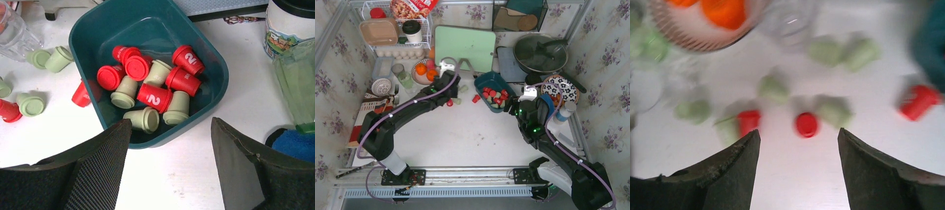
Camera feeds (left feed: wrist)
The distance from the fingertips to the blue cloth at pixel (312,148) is 7.6 inches.
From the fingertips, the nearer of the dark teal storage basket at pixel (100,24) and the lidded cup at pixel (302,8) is the lidded cup.
